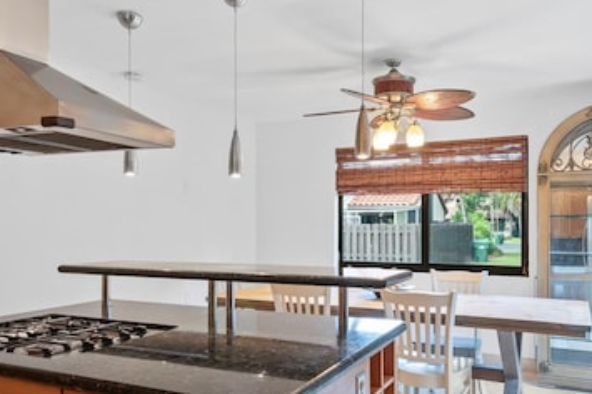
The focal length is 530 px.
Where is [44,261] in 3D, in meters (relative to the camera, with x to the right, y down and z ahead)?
(-1.63, 0.42, 3.47)

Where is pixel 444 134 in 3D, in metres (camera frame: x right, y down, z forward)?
(1.34, -0.55, 4.77)

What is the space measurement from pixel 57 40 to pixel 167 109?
1374 millimetres

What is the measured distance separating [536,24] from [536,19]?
8 centimetres

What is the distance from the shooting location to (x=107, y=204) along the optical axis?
395cm

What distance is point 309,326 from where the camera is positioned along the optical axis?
1.98 meters

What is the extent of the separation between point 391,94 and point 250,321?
1691mm

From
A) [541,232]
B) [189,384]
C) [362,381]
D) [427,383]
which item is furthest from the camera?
[541,232]

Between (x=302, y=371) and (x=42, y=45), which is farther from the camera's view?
(x=42, y=45)

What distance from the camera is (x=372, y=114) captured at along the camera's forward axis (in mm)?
4529

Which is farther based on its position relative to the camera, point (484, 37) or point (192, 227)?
point (192, 227)

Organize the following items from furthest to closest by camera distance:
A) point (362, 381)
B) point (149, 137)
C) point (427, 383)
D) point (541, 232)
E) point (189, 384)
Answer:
point (541, 232)
point (427, 383)
point (149, 137)
point (362, 381)
point (189, 384)

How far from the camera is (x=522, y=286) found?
4.36 metres

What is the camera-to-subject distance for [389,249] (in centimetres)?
511

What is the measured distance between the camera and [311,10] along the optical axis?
2.77 m

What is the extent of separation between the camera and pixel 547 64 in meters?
3.64

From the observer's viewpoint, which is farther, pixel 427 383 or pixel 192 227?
pixel 192 227

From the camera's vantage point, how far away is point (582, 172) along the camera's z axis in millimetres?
4252

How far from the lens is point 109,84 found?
13.1ft

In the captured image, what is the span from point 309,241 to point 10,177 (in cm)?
286

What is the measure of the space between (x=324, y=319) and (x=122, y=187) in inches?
99.1

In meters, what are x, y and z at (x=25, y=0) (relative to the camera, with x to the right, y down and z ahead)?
(-0.92, -0.66, 1.87)

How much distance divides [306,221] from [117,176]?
6.67 feet
